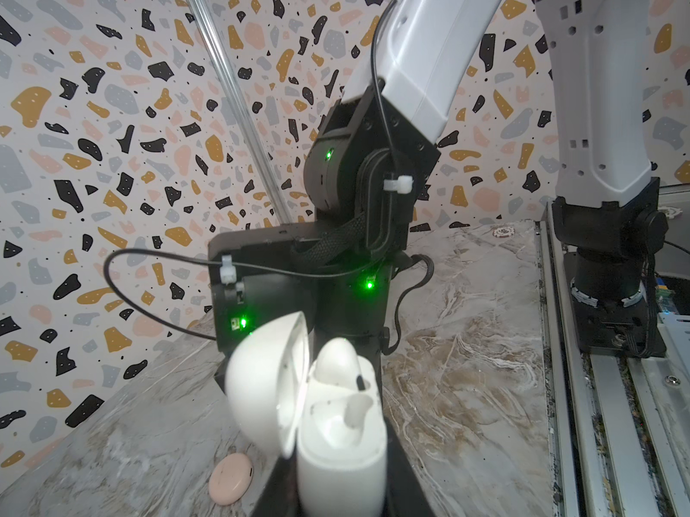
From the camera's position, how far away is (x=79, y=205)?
553mm

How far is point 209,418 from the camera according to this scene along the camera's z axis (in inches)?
16.67

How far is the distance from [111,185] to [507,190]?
86.6 cm

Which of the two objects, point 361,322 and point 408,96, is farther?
point 361,322

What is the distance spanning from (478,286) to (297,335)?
46.7 cm

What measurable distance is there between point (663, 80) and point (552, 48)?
42.7cm

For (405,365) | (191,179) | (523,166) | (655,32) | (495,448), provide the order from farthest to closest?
(191,179) → (523,166) → (655,32) → (405,365) → (495,448)

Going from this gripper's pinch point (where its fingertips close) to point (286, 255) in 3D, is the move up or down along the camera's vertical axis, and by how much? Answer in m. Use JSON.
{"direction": "up", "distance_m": 0.057}

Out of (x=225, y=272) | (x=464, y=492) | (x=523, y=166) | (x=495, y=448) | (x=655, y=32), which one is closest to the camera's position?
(x=225, y=272)

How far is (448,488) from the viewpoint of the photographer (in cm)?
26.1

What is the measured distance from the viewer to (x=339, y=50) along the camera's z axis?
70.7 centimetres

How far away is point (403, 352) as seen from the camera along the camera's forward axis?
415 mm

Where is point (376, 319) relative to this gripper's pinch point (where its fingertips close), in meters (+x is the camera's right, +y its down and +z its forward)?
(0.025, -0.014, 0.114)

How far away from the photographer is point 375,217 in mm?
164

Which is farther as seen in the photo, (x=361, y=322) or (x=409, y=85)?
(x=361, y=322)

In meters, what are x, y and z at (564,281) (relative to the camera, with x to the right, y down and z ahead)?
(0.325, 0.034, 0.435)

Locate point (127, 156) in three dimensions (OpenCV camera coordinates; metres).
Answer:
(-0.469, -0.203, 0.624)

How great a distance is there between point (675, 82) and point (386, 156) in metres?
0.659

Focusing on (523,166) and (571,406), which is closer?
(571,406)

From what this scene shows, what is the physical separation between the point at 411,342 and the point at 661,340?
0.268 meters

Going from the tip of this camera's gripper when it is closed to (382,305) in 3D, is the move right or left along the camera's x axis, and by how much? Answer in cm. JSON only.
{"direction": "right", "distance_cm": 2.9}

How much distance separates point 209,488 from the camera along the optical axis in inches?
12.27

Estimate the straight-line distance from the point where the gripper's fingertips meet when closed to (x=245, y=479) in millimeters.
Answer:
303

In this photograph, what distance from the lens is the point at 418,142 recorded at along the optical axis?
17.4 cm

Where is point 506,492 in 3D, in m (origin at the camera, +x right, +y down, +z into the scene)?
(0.141, 0.190, 0.246)

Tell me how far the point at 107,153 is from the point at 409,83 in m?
0.684

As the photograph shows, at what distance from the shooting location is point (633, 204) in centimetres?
29.3
